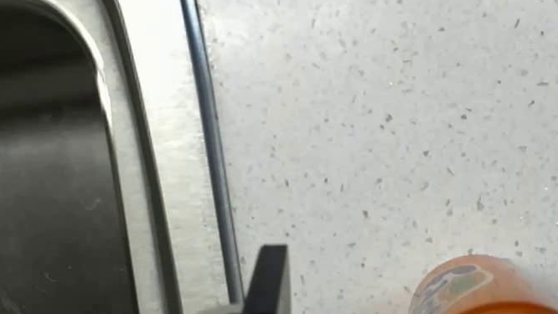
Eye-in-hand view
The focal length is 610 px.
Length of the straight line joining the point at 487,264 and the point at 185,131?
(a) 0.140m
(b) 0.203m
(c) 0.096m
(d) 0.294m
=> a
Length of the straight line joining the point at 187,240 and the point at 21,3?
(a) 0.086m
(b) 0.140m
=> b
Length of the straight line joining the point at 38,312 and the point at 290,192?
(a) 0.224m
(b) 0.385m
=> a
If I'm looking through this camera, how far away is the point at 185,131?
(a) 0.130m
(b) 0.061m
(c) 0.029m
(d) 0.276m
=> d
